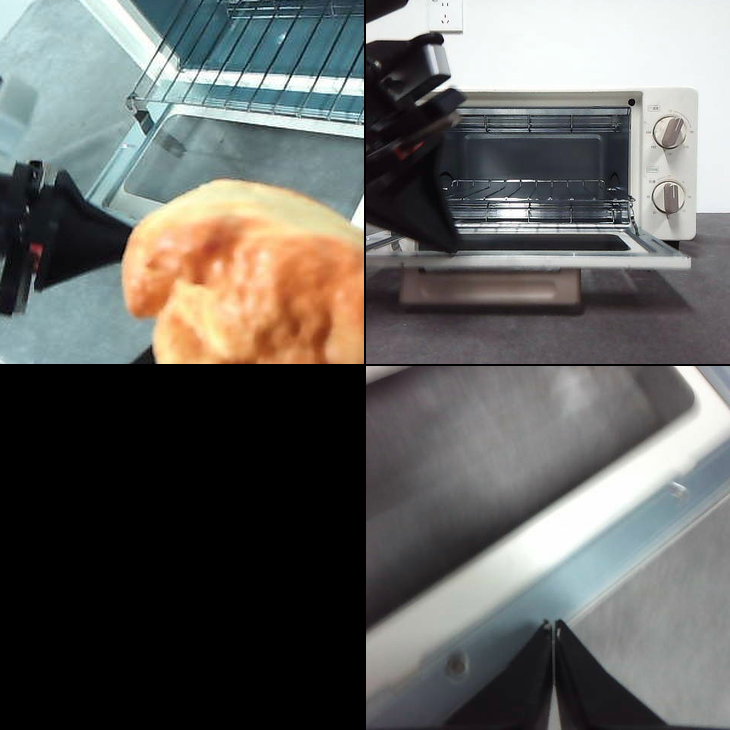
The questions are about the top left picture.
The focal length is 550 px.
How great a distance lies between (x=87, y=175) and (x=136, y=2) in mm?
202

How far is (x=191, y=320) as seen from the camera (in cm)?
8.2

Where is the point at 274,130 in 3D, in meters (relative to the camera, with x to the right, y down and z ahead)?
(0.083, -0.047, 0.486)

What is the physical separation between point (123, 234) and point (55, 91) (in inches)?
15.75

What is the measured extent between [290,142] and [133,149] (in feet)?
0.504

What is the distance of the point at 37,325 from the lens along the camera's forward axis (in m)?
0.511

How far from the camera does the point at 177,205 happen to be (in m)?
0.096

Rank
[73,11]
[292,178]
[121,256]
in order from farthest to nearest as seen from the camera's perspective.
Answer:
[73,11]
[292,178]
[121,256]

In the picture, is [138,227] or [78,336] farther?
[78,336]

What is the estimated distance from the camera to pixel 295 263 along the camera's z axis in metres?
0.078

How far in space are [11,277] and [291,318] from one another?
0.312 metres

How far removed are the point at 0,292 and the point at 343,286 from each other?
0.323 m

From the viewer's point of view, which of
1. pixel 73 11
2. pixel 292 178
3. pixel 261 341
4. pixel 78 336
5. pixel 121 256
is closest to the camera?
pixel 261 341

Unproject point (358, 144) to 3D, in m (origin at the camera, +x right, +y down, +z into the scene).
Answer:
(0.141, -0.030, 0.426)

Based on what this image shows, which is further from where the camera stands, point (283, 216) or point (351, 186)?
point (351, 186)

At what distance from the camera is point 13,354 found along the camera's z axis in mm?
507

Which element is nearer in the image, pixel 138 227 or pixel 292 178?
pixel 138 227

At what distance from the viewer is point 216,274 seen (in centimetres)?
8.2

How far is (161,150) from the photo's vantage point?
0.556 m

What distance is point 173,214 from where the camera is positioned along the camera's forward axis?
0.092 m

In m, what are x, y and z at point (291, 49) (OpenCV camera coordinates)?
(0.100, -0.122, 0.496)

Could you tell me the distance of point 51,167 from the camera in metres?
0.647

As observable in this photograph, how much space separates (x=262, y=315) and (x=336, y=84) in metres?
0.359
